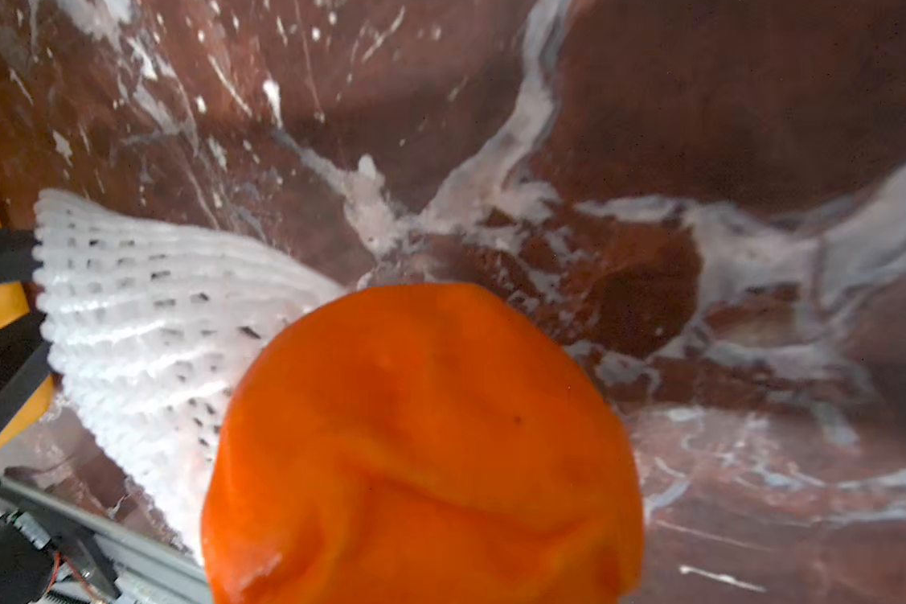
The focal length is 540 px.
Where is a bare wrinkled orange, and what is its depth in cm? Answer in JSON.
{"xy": [422, 532], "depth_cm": 7.0}
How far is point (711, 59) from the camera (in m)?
0.085
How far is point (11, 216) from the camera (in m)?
0.240
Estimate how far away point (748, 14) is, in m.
0.081
